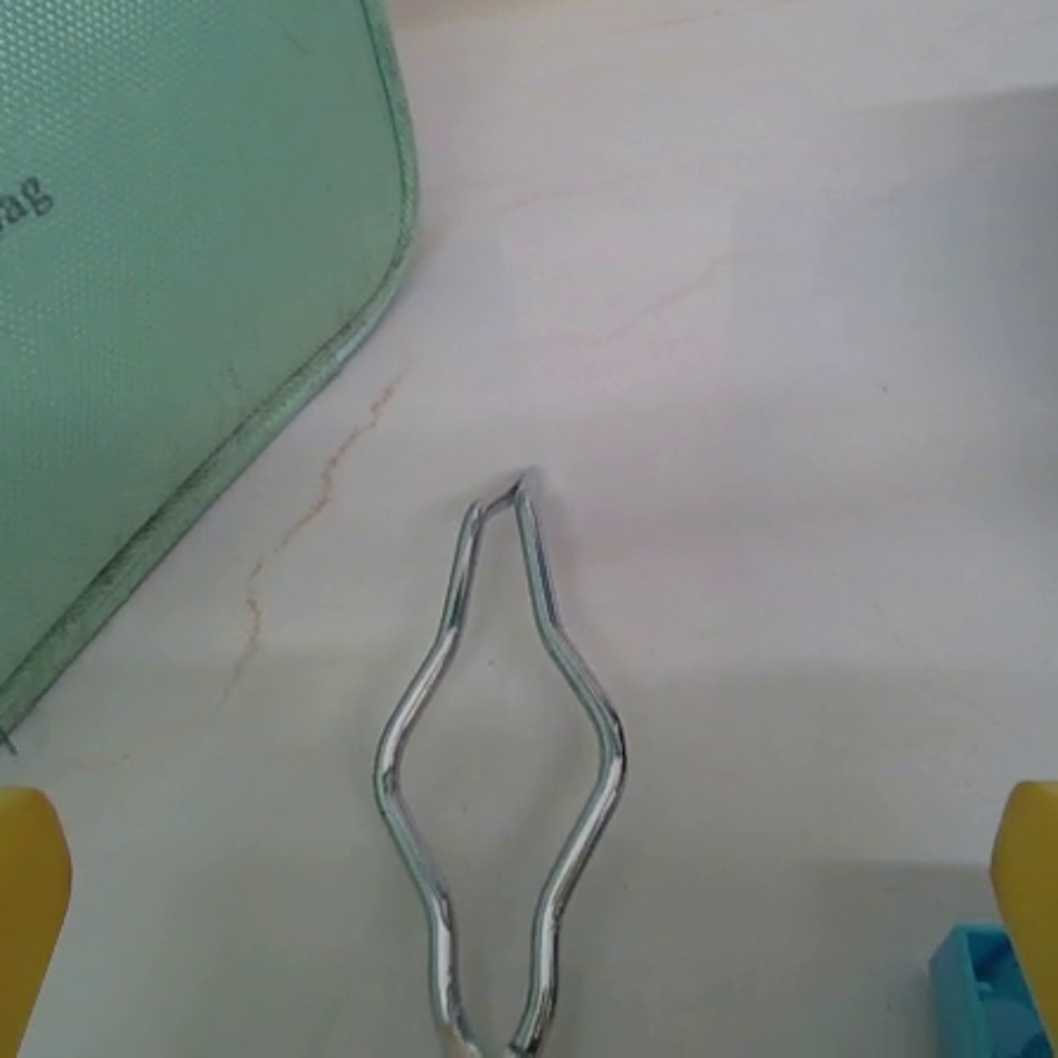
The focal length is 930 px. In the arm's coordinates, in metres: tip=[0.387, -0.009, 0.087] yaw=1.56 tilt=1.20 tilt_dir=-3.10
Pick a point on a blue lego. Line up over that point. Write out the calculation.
Blue lego: at (983, 995)
Where the gripper would land: (581, 1016)
Gap right in the picture ≈ 0.054 m
Gap up in the picture ≈ -0.004 m
Picture right, in the arm's axes = (cos(yaw), sin(yaw)) = (cos(1.56), sin(1.56)) = (0.011, 1.000)
Picture up, in the arm's axes = (-sin(yaw), cos(yaw)) = (-1.000, 0.011)
Move = gap right · picture right + gap up · picture up = 0.054 · (0.011, 1.000) + (-0.004) · (-1.000, 0.011) = (0.005, 0.054) m
New position = tip + move = (0.387, -0.009) + (0.005, 0.054) = (0.392, 0.045) m
Length of the move = √(0.005² + 0.054²) = 0.054 m
Lined up before moving (within 0.02 m)? 0.054 ≥ 0.02, so no
